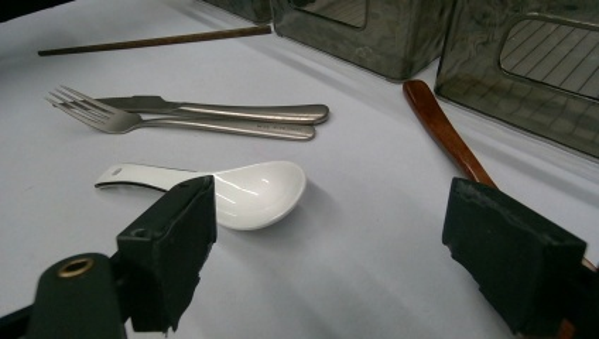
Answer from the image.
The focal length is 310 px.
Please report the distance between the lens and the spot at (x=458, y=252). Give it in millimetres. 85
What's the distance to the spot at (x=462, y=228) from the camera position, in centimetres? 8.3
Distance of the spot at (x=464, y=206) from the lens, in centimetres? 8.3
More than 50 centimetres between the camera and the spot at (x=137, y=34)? no
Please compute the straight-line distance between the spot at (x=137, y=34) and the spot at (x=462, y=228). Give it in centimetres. 38.1
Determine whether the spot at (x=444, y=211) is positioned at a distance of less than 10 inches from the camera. yes
